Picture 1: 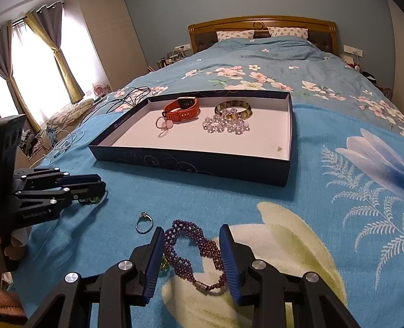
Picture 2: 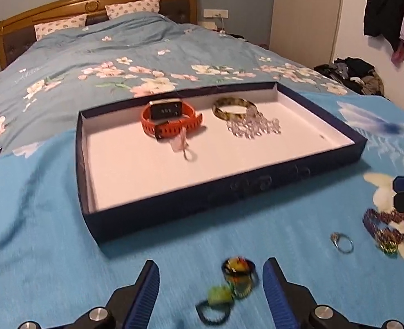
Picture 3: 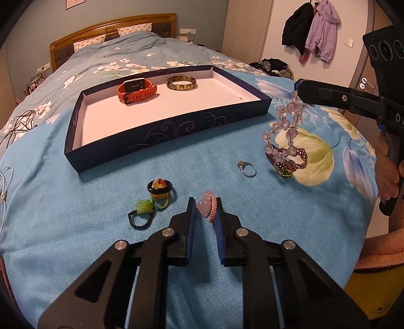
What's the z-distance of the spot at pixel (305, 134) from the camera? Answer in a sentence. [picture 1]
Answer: In camera coordinates, the spot at pixel (305, 134) has a depth of 21.8 cm.
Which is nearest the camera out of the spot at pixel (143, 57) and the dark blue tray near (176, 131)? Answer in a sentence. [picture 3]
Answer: The nearer to the camera, of the spot at pixel (143, 57) and the dark blue tray near (176, 131), is the dark blue tray near (176, 131).
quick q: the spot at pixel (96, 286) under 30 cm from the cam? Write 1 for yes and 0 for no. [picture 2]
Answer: 1
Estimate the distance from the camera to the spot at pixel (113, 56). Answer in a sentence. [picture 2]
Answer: By my estimate, the spot at pixel (113, 56) is 87.2 cm from the camera.
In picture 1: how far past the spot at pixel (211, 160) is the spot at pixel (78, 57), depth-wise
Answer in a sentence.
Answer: The spot at pixel (78, 57) is farther from the camera than the spot at pixel (211, 160) by 165.0 cm.
